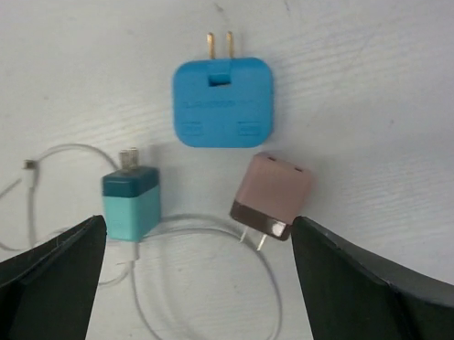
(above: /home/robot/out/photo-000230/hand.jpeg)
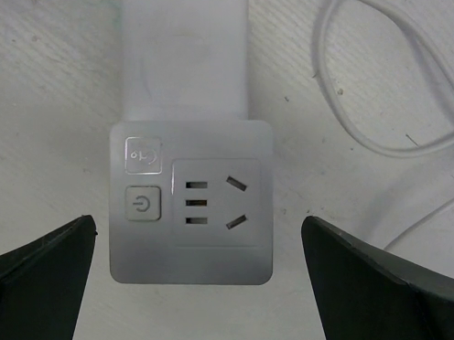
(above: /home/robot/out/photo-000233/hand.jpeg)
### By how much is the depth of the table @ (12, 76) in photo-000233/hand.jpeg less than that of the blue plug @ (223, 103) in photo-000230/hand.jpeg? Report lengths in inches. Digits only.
1.6

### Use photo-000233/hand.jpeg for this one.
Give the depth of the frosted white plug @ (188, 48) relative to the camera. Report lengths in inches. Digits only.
5.6

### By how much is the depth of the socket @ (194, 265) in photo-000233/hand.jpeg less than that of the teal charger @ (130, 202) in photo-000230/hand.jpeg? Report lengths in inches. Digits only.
4.2

